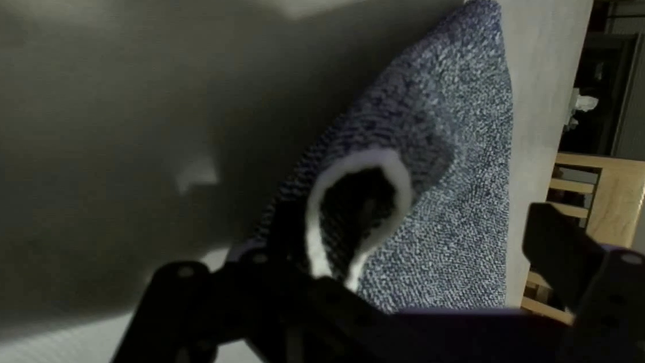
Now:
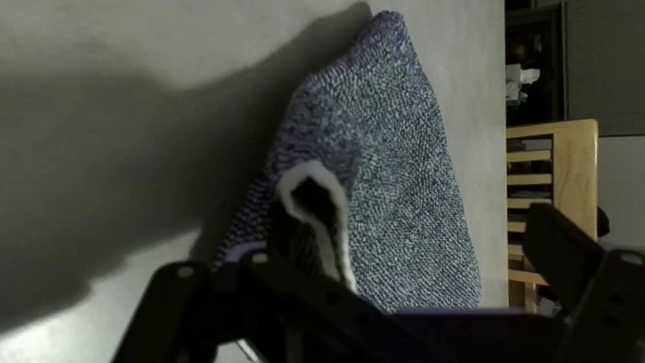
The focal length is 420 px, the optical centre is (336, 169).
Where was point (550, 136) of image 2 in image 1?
[598, 171]
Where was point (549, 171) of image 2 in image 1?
[587, 206]
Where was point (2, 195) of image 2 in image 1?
[45, 103]
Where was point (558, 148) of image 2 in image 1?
[603, 184]
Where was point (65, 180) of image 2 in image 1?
[116, 103]
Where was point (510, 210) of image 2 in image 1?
hidden
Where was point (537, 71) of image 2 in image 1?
[594, 100]
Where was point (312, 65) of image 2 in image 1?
[393, 37]
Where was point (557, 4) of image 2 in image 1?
[632, 35]
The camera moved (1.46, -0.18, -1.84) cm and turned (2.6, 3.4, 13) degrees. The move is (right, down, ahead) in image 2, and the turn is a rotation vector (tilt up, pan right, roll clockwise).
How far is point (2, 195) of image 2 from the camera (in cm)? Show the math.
Same point in image 1: (45, 103)
Lens distortion: small
Without the rotation = (45, 103) rotated by (-2.6, -3.4, -13) degrees = (2, 192)
Parallax in y = 192 − 195 = -3 px, too small to triangulate
Estimated depth ≈ 11.0 cm
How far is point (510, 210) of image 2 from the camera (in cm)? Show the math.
Same point in image 1: hidden, so can't triangulate
Estimated depth ≈ 118.6 cm
